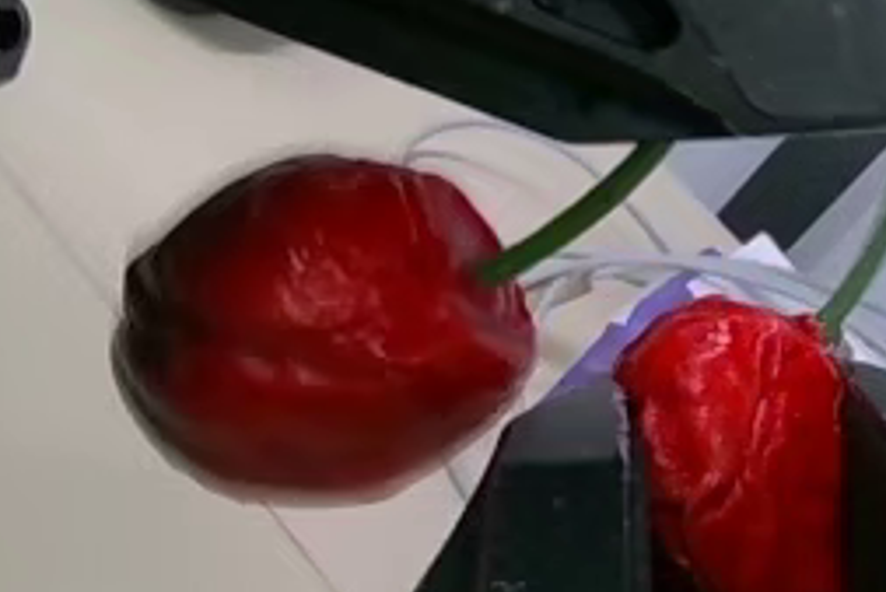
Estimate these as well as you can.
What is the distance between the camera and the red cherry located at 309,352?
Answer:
That's 9.3 cm.
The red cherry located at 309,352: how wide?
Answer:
Something like 2.9 cm.
